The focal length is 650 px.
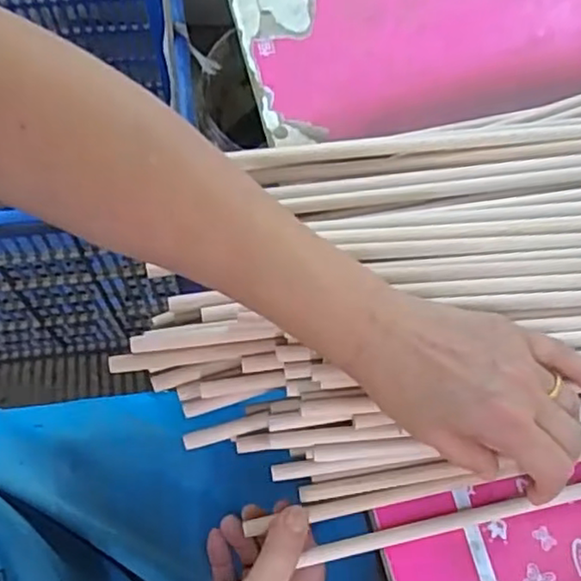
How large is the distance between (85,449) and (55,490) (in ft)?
0.125

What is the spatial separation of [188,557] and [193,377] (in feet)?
0.533

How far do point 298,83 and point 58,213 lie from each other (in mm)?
295

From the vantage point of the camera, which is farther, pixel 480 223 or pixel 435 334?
pixel 480 223

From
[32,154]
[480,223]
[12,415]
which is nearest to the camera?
[32,154]

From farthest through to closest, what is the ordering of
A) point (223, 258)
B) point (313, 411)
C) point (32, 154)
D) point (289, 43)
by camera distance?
point (289, 43)
point (313, 411)
point (223, 258)
point (32, 154)

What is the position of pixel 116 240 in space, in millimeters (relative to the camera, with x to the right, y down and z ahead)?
(-82, -21, 317)

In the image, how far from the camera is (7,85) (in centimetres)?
28.0

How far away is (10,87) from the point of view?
0.281m

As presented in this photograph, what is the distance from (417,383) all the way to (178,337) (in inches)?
5.83

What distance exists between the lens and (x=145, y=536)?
46.7 cm

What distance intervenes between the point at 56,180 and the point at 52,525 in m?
0.266

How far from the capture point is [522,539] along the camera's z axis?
15.45 inches

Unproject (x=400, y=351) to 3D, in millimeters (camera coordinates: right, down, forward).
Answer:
(57, 33, 337)

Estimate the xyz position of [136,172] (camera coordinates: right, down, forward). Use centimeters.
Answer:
(-6.8, -5.0, 30.1)

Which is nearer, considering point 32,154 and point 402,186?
point 32,154

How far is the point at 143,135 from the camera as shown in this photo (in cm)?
30.4

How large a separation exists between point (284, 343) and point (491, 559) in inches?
7.40

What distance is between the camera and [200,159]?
0.317 metres

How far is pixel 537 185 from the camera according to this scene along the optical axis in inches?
18.04

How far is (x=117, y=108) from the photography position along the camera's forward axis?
0.302 meters

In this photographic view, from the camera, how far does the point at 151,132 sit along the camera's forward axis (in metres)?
0.307

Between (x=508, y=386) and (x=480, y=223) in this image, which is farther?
(x=480, y=223)
